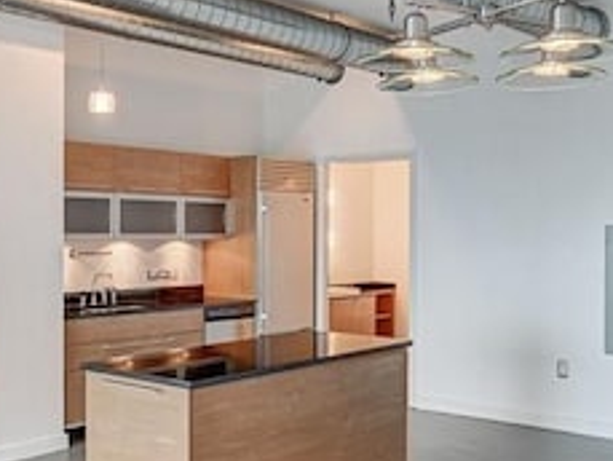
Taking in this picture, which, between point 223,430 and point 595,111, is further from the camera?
point 595,111

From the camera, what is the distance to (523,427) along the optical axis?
6.79 meters

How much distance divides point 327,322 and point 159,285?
1836 mm

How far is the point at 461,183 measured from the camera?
282 inches

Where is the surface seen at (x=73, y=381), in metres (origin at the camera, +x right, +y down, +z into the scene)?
(-1.58, 1.02, 5.99)

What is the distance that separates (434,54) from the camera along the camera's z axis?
12.0 ft

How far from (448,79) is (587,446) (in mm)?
3383

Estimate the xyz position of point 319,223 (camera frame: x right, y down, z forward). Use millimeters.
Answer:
(99, -58, 8072)

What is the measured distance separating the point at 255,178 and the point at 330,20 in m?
1.63

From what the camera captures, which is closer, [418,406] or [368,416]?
[368,416]

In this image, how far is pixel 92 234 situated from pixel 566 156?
136 inches

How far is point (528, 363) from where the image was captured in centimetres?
687

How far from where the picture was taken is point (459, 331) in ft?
23.6

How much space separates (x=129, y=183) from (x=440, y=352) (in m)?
2.78

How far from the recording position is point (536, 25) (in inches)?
222

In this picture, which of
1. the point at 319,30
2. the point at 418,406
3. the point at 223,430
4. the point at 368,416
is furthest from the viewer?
the point at 418,406

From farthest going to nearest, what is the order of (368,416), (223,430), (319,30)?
(319,30) → (368,416) → (223,430)

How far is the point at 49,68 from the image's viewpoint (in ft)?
18.6

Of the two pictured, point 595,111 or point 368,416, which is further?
point 595,111

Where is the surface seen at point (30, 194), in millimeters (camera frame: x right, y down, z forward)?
(-1759, -229, 5605)

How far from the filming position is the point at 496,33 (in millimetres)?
6967

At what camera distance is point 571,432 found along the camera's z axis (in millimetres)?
6634

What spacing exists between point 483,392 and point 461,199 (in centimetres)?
149
